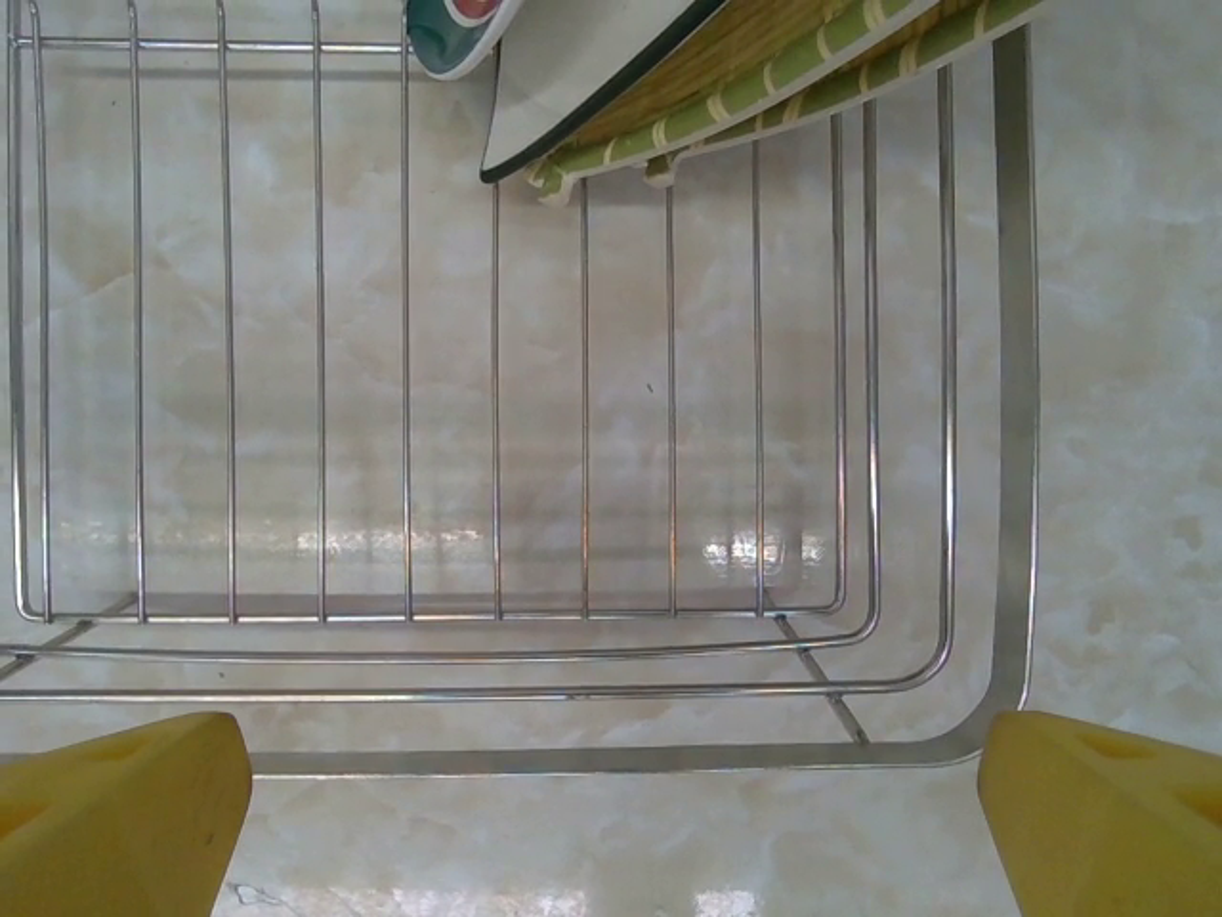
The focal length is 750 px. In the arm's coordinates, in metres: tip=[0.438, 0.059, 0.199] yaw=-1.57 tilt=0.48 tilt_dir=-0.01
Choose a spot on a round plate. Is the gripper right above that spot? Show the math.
Round plate: at (451, 33)
Going straight down, the gripper lands at: (607, 578)
Error right in the image: about -0.048 m
Error up in the image: about 0.169 m
Image right, in the arm's axes = (cos(yaw), sin(yaw)) = (cos(-1.57), sin(-1.57)) = (0.001, -1.000)
Image up, in the arm's axes = (-sin(yaw), cos(yaw)) = (1.000, 0.001)
Move = error right * image right + error up * image up = -0.048 * (0.001, -1.000) + 0.169 * (1.000, 0.001) = (0.169, 0.048) m
New position = tip + move = (0.438, 0.059) + (0.169, 0.048) = (0.607, 0.107) m
Distance to move = sqrt(0.169^2 + 0.048^2) = 0.176 m
Lined up (within 0.02 m)? 0.176 >= 0.02, so no
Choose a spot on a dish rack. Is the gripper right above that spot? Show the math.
Dish rack: at (358, 616)
Going straight down, the gripper lands at: (607, 578)
Error right in the image: about -0.093 m
Error up in the image: about -0.014 m
Image right, in the arm's axes = (cos(yaw), sin(yaw)) = (cos(-1.57), sin(-1.57)) = (0.001, -1.000)
Image up, in the arm's axes = (-sin(yaw), cos(yaw)) = (1.000, 0.001)
Move = error right * image right + error up * image up = -0.093 * (0.001, -1.000) + (-0.014) * (1.000, 0.001) = (-0.014, 0.093) m
New position = tip + move = (0.438, 0.059) + (-0.014, 0.093) = (0.424, 0.152) m
Distance to move = sqrt((-0.014)^2 + 0.093^2) = 0.094 m
Lined up (within 0.02 m)? 0.094 >= 0.02, so no
